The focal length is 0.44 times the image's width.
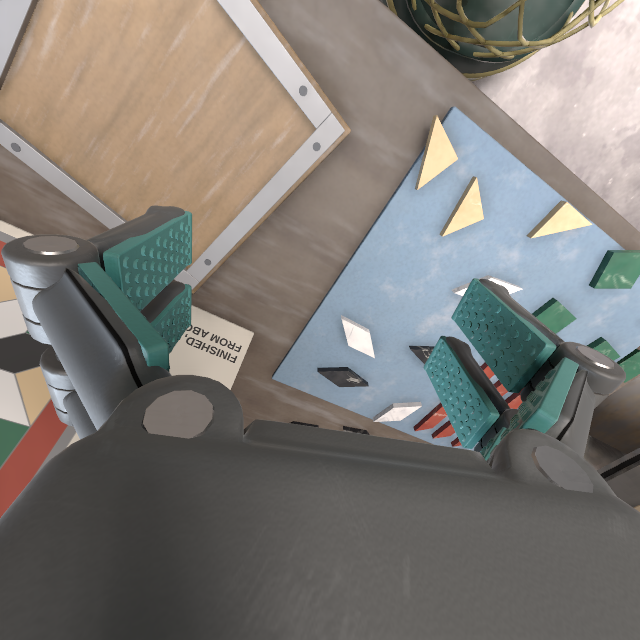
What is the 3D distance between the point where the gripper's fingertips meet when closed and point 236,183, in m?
0.254

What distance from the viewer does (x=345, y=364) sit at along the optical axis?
18.49 inches

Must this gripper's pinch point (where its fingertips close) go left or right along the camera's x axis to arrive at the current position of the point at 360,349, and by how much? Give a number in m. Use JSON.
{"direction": "right", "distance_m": 0.057}

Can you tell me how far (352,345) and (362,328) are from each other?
0.031m

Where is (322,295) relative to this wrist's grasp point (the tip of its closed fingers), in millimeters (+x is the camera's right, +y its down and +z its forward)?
(1, -26, 286)

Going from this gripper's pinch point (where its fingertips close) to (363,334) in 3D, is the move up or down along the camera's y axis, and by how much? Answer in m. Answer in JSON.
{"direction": "down", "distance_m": 0.029}

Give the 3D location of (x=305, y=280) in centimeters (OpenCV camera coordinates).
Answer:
(-2.0, -5.3, 40.2)

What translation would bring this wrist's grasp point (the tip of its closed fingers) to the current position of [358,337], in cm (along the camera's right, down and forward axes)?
(5.3, 3.3, 30.0)

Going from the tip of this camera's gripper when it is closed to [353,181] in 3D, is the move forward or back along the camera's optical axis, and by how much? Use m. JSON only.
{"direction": "forward", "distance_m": 0.208}

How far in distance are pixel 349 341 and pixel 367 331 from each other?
1.18 inches

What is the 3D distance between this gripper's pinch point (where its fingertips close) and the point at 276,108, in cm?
25.4

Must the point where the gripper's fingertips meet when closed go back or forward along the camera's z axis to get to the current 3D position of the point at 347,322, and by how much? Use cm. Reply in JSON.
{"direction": "forward", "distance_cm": 28.6}

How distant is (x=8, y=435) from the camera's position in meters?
0.290

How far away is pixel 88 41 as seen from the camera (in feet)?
0.850

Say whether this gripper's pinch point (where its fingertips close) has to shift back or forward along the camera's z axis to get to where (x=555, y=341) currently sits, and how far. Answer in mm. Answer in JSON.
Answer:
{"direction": "back", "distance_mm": 38}

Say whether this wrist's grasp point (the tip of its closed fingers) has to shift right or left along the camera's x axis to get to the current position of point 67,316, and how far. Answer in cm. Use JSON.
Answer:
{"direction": "left", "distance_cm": 5.0}

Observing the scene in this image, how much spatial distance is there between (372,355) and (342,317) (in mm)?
80

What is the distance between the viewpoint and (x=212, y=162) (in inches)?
12.20

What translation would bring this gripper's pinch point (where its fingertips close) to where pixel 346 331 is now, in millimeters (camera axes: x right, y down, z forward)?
(35, 24, 295)

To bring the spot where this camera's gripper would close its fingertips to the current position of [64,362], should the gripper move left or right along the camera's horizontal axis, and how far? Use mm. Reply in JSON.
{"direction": "left", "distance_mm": 47}
